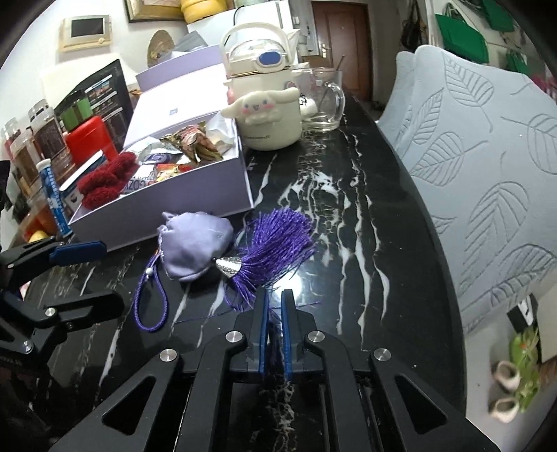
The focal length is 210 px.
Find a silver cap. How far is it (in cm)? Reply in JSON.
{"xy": [228, 267], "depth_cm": 15.5}
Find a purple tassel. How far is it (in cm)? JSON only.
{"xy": [275, 243], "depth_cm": 16.8}
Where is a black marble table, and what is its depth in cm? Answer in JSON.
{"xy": [348, 215], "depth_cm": 18.8}
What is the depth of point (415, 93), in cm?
28.7
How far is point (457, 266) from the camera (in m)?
0.20
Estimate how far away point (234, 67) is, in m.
0.20
